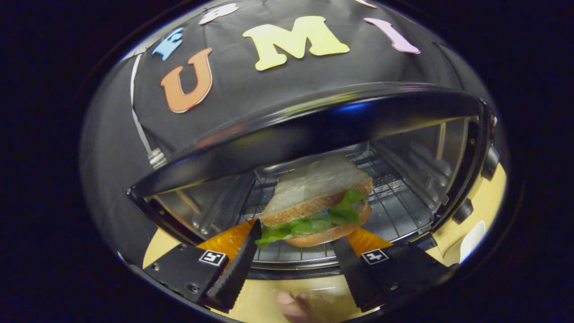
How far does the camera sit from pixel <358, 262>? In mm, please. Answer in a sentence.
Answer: I'd say 63 millimeters.
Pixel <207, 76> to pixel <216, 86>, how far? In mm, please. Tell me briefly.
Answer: About 76 millimeters, straight-line.
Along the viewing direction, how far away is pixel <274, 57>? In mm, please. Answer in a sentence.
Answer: I'd say 345 millimeters.
